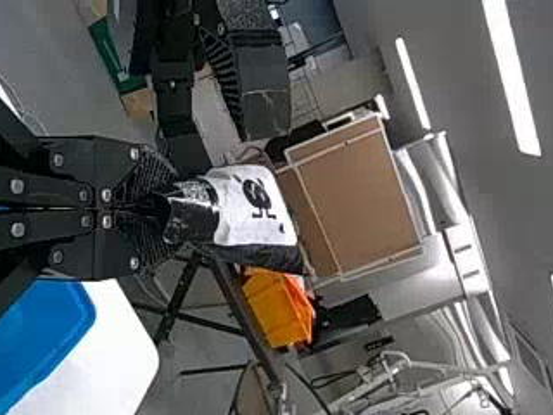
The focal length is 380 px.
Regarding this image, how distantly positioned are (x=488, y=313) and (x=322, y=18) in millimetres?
4561

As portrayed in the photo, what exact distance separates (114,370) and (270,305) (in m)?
0.797

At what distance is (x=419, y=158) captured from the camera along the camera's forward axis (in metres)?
3.690

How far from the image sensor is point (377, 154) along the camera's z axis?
3376 mm

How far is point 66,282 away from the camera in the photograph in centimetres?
49.5

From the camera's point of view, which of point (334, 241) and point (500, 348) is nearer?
point (334, 241)

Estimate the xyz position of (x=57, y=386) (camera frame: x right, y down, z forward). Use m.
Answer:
(-0.288, 0.237, 0.510)

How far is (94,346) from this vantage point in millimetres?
596

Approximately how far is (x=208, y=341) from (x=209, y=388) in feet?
1.029

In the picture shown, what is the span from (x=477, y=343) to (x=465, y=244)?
4.110 feet

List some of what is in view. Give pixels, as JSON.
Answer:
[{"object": "black pouch", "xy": [261, 256]}]

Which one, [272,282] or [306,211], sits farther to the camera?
[306,211]

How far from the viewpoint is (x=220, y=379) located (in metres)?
2.576

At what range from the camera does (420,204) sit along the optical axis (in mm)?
3768

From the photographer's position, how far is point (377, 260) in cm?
355.4

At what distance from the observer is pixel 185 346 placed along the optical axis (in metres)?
2.360

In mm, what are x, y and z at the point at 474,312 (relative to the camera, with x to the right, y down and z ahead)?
(2366, 1252, 4340)

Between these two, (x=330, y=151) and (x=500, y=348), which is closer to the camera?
(x=330, y=151)
